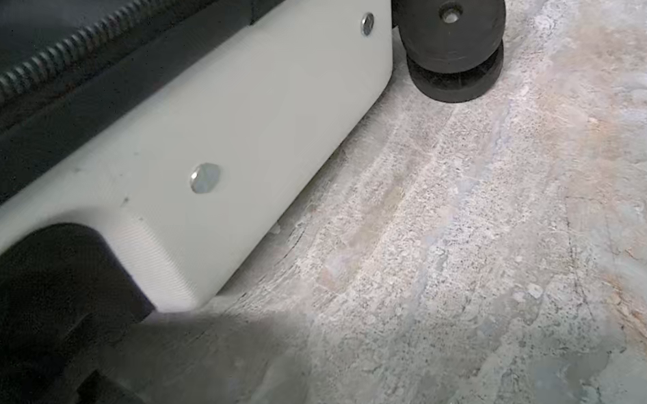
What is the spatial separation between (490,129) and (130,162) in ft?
0.603

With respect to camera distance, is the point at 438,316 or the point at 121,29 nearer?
the point at 121,29

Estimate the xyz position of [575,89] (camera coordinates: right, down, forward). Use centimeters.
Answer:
(15.2, -6.3, 25.3)

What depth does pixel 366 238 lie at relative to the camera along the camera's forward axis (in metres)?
0.214

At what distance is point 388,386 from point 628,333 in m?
0.098

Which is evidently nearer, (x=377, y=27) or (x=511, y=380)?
(x=511, y=380)

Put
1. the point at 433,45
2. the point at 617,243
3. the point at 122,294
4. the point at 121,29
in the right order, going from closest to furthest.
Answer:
the point at 121,29 → the point at 122,294 → the point at 617,243 → the point at 433,45

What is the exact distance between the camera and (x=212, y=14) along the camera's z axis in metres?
0.132

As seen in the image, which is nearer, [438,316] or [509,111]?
[438,316]

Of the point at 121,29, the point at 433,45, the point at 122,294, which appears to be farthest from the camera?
the point at 433,45

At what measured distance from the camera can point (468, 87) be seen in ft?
0.815

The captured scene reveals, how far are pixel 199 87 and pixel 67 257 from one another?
0.187 ft

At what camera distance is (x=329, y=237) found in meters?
0.217

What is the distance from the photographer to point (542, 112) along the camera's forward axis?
9.68 inches

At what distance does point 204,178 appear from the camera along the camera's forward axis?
0.517ft

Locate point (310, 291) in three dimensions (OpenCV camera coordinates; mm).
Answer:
(-4, 35, 203)

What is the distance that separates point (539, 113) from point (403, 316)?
0.456 ft

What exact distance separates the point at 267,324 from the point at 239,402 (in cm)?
2.9

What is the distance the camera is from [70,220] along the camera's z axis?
0.131m

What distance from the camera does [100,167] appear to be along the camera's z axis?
5.00 inches

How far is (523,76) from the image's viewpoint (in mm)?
265

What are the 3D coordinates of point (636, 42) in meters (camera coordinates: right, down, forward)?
(0.207, -0.098, 0.271)
